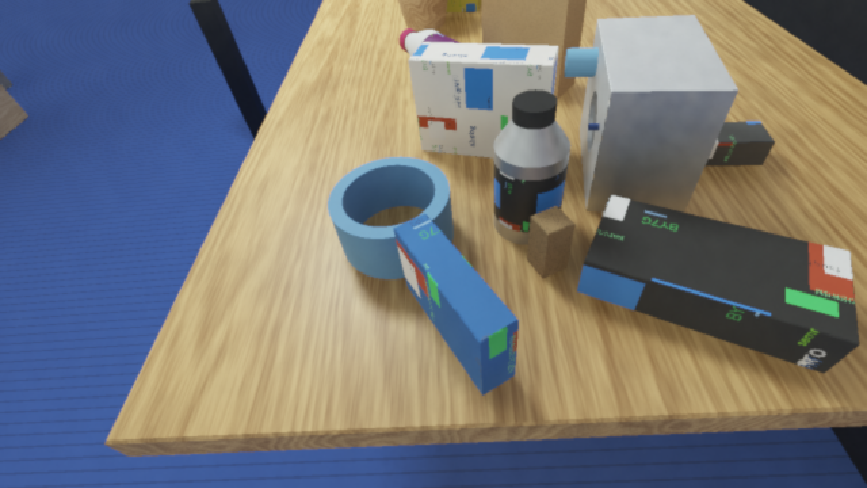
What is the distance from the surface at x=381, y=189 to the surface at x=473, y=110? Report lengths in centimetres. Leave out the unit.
11.7
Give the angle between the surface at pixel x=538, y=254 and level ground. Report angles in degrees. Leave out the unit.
90
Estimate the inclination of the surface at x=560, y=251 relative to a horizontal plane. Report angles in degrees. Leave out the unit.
90
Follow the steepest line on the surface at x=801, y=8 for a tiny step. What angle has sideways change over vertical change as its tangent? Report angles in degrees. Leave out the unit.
0
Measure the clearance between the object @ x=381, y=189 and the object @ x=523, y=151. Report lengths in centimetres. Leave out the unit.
3.5
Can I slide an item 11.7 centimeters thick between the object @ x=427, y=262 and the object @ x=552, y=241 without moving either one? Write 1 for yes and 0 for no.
0
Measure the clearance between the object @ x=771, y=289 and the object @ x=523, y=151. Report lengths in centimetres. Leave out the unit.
3.3
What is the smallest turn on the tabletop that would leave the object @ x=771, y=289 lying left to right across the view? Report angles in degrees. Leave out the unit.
29
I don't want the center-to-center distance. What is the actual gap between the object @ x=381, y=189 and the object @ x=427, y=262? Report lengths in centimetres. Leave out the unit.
0.7
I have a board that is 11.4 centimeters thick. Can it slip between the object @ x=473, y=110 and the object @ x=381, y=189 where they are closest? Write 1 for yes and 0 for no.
0
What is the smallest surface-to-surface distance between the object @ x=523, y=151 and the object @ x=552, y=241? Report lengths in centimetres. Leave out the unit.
1.0
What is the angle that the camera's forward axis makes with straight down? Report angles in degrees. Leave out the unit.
43
